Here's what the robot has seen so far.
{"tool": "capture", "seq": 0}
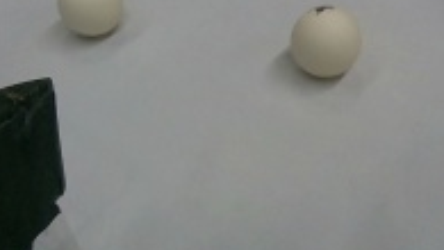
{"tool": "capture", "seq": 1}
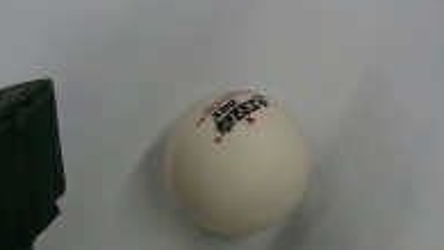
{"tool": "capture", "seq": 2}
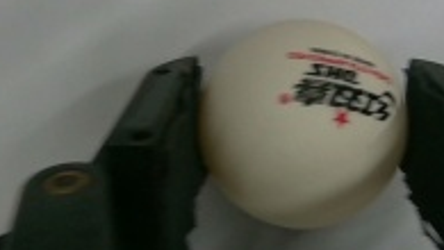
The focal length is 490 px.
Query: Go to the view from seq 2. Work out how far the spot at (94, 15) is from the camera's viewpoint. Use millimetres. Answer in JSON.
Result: {"value_mm": 117}
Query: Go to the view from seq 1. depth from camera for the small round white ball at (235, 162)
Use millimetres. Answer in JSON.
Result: {"value_mm": 122}
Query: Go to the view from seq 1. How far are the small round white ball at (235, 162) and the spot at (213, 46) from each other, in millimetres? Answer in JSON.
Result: {"value_mm": 65}
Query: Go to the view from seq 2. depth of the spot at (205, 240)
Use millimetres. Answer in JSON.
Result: {"value_mm": 112}
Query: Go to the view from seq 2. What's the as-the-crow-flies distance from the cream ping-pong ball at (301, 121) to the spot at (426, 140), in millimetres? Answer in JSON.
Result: {"value_mm": 26}
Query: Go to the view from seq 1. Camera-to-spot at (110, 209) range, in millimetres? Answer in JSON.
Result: {"value_mm": 154}
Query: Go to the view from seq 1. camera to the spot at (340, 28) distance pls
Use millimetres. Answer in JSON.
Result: {"value_mm": 180}
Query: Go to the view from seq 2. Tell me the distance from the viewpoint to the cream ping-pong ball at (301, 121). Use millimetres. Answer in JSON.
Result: {"value_mm": 73}
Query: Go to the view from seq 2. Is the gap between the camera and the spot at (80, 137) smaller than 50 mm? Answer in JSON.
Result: {"value": false}
